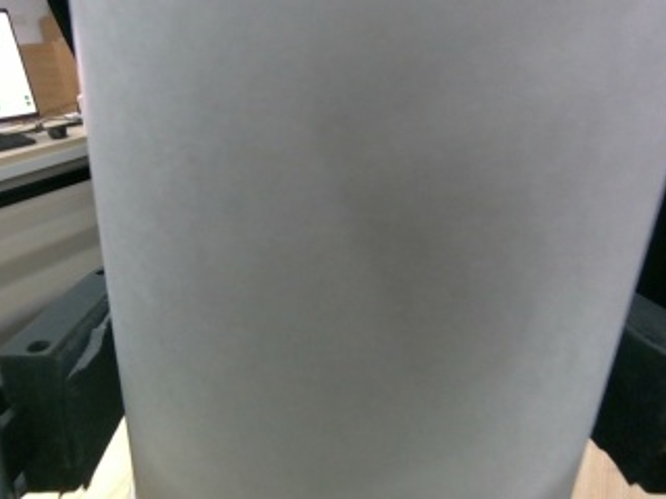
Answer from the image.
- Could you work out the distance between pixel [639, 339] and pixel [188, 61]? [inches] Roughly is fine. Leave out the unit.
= 3
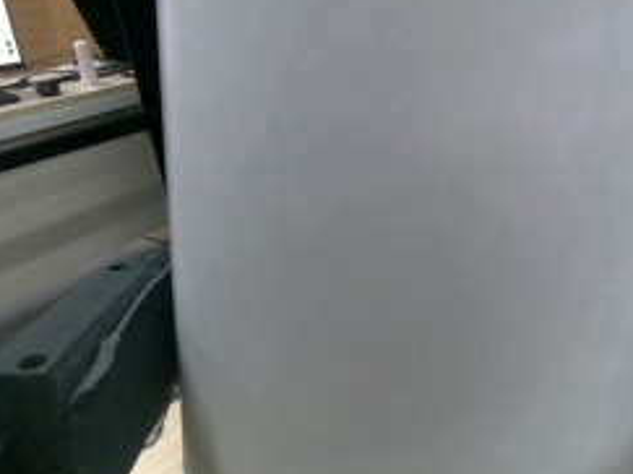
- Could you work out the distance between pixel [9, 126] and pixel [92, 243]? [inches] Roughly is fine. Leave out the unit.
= 17
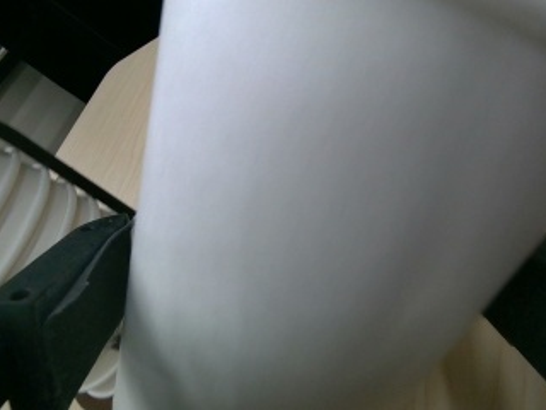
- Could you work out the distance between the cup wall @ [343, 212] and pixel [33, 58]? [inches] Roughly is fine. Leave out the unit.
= 58
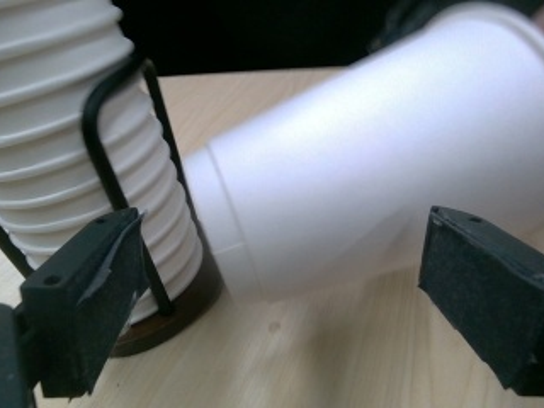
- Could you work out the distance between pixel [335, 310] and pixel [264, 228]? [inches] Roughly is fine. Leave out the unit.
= 4
